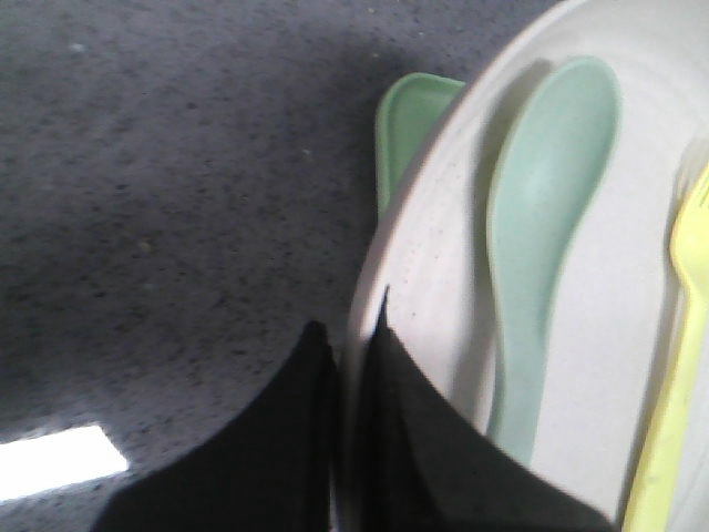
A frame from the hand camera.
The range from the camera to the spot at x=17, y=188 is 8.0 inches.
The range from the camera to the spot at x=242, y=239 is 10.0 inches.
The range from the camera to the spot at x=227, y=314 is 9.7 inches.
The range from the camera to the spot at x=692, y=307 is 8.5 inches.
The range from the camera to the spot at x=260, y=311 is 10.0 inches.
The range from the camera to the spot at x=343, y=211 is 11.4 inches.
